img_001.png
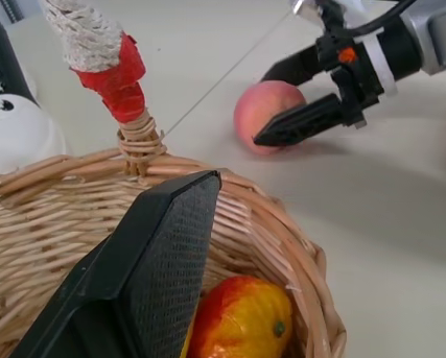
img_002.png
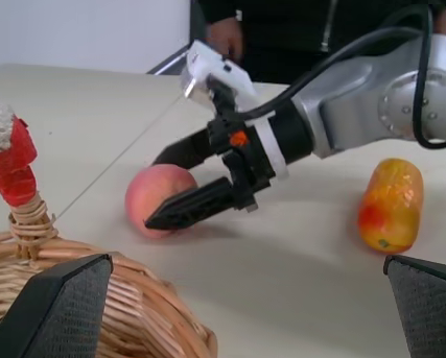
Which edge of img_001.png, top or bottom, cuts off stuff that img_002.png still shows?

Top.

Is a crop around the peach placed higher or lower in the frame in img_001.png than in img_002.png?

Higher.

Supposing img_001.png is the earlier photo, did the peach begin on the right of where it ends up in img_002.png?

Yes.

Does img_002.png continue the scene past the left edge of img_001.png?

No.

